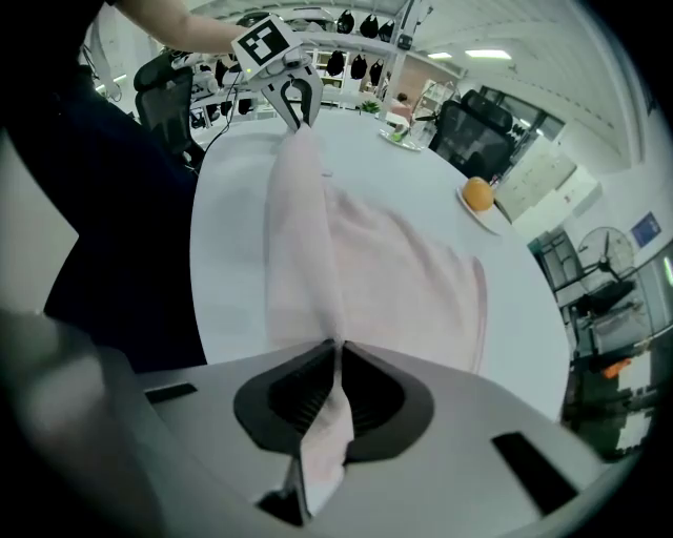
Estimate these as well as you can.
400 mm: is the spot at pixel (x=244, y=225) farther than that from the camera? Nope
If I'm looking through this camera, how far away is the spot at pixel (x=384, y=128)? Tell me briefly. Approximately 455 mm.
Could you estimate how far the spot at pixel (x=345, y=146) is from the camera? Tell me briefly. Somewhere near 327 mm.
How far is the spot at pixel (x=238, y=331) from me, looking through this camera? Answer in a sentence. I'd say 130 mm.
